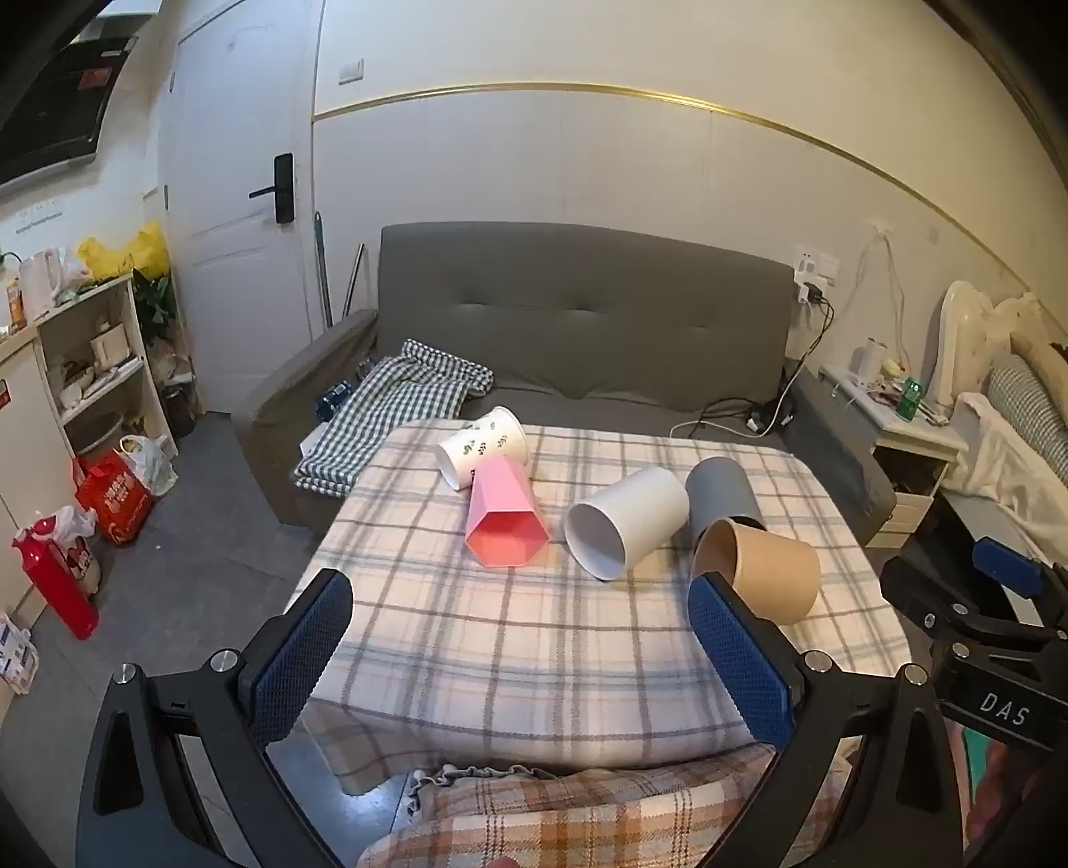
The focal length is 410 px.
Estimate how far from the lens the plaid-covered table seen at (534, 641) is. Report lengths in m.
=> 0.286 m.
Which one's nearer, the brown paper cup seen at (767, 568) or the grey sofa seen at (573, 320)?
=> Should be the brown paper cup.
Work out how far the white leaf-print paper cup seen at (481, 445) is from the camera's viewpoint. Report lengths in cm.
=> The camera is 41.0 cm from the white leaf-print paper cup seen at (481, 445).
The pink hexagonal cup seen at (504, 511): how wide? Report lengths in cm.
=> Just about 5.8 cm.
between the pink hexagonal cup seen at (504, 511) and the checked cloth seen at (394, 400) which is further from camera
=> The farther one is the checked cloth.
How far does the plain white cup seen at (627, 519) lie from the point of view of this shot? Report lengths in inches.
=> Roughly 12.2 in.
